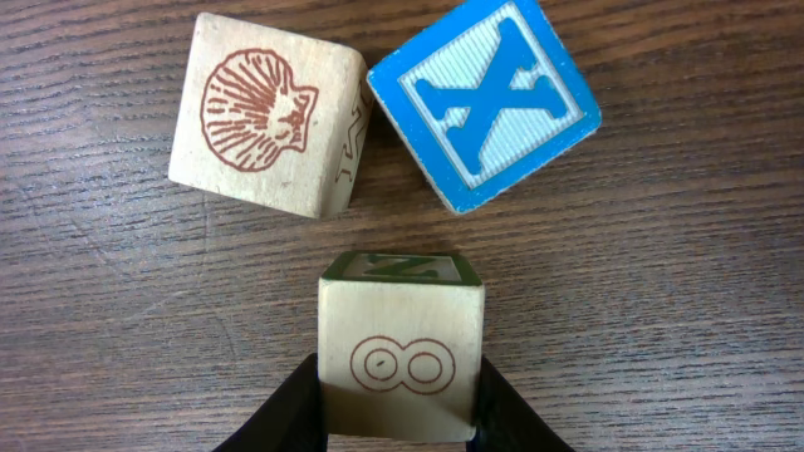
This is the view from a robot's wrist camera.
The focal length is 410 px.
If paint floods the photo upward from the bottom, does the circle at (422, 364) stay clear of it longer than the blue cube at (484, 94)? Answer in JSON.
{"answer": "no"}
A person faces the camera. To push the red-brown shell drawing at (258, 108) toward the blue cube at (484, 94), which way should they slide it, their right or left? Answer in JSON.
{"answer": "left"}
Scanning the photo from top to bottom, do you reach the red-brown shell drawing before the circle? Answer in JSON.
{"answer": "yes"}
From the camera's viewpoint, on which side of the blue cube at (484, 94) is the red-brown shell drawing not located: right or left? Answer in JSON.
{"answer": "right"}
